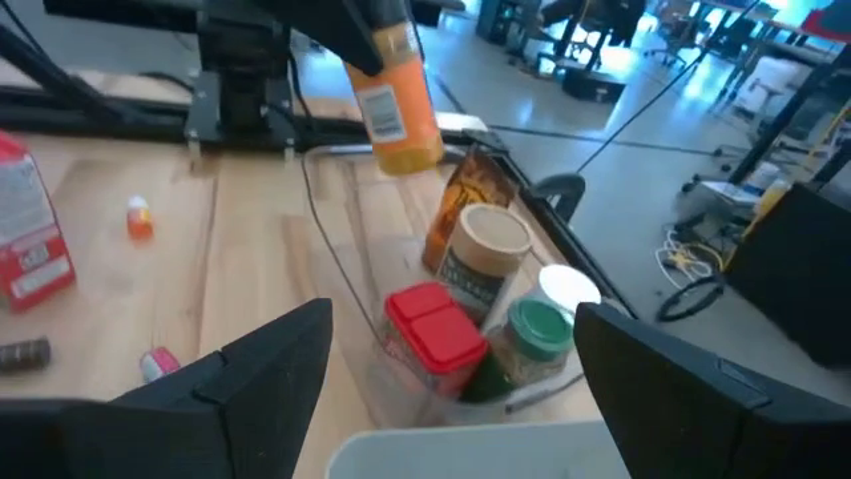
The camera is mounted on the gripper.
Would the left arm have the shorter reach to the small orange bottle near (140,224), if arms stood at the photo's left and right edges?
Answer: yes
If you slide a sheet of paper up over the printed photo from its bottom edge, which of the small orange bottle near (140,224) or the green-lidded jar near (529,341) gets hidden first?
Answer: the green-lidded jar
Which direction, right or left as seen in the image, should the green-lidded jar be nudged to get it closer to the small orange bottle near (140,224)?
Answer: left
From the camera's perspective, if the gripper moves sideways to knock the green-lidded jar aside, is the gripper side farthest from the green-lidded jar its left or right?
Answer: left
